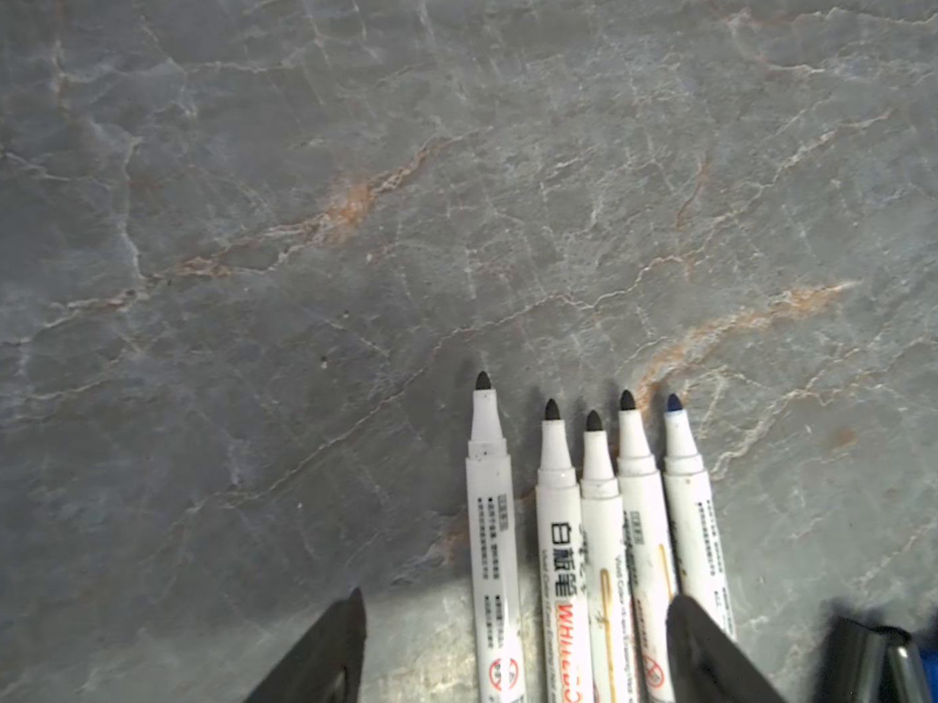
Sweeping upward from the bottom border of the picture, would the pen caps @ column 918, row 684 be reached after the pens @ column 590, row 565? No.
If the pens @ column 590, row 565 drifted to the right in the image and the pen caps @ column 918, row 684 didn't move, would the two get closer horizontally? Yes.
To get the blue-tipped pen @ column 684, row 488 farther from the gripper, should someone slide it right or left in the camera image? Right.
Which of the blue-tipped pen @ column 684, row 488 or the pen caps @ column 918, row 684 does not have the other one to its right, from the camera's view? The pen caps.
